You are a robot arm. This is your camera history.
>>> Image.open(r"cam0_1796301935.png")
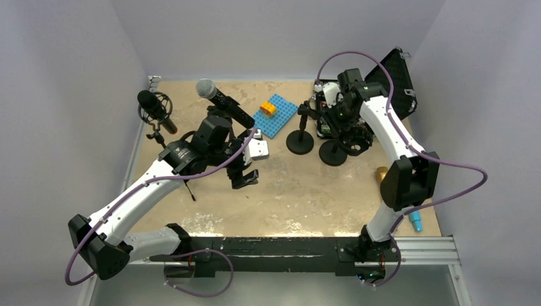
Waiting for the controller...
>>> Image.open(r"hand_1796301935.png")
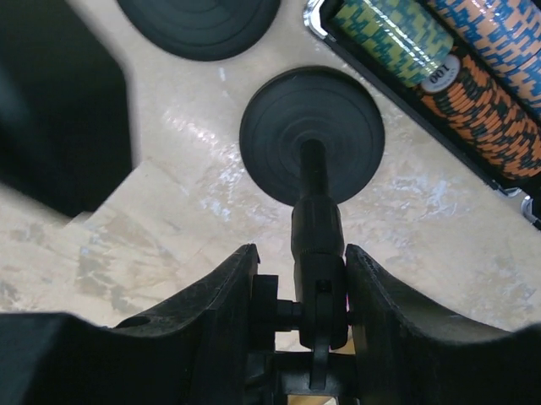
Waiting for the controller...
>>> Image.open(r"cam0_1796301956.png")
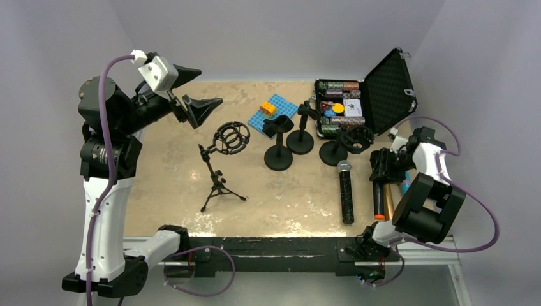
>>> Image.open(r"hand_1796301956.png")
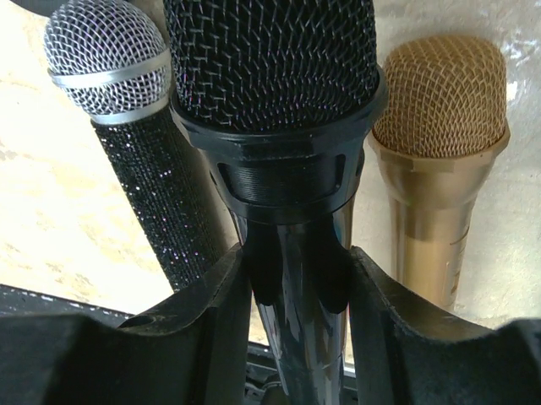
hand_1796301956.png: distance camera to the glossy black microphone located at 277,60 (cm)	7.5
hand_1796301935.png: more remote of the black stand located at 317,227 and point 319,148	point 319,148
